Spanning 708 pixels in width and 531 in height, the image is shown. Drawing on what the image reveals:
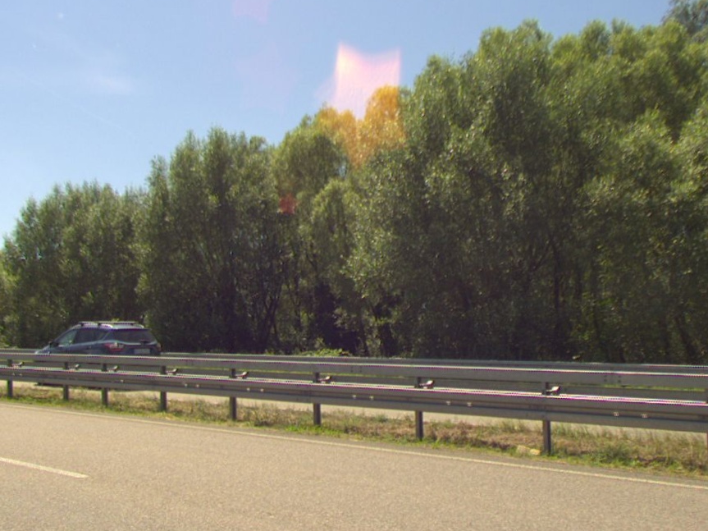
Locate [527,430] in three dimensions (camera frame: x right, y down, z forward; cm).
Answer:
(243, 227, 1162)

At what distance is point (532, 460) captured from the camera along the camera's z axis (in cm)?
963

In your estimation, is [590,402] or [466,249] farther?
[466,249]

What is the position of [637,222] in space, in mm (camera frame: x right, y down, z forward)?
(9165, -1320, 27471)

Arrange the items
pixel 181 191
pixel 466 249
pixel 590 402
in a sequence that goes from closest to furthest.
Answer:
pixel 590 402, pixel 466 249, pixel 181 191

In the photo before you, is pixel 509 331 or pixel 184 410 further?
pixel 509 331

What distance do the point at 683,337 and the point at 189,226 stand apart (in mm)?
24184

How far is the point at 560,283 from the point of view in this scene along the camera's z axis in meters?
37.4

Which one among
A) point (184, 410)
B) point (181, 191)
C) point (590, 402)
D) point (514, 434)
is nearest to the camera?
point (590, 402)

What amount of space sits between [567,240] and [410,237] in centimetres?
598

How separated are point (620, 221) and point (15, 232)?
4185cm

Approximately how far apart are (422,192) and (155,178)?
1985 cm

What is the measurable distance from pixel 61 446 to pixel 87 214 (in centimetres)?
4417

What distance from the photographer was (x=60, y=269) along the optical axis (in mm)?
51643

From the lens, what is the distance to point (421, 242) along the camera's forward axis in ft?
99.1

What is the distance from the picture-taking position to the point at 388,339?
4050cm

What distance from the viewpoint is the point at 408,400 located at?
11610 millimetres

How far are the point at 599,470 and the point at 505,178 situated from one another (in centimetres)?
2093

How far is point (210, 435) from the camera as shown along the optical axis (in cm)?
1198

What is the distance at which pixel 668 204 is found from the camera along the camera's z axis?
98.4 ft

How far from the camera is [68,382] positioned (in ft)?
55.9

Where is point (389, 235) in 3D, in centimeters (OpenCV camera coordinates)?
(122, -102, 2978)

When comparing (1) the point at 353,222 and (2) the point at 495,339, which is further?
(1) the point at 353,222
